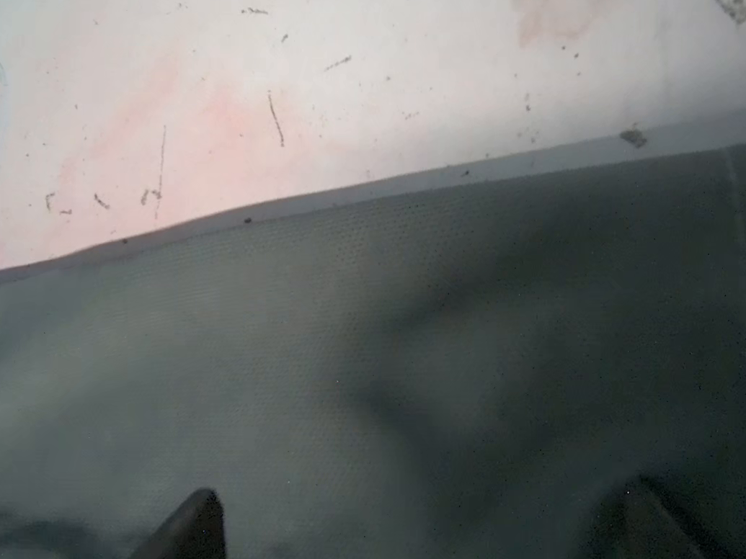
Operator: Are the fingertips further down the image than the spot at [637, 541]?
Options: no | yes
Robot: no
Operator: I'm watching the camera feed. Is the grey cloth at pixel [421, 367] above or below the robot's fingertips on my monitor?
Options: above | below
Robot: above
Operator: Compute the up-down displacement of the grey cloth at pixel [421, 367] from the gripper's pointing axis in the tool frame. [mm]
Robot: Up 14 mm
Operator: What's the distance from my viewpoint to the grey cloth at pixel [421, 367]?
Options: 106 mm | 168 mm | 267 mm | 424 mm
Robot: 106 mm
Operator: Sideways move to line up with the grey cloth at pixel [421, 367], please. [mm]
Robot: Right 3 mm
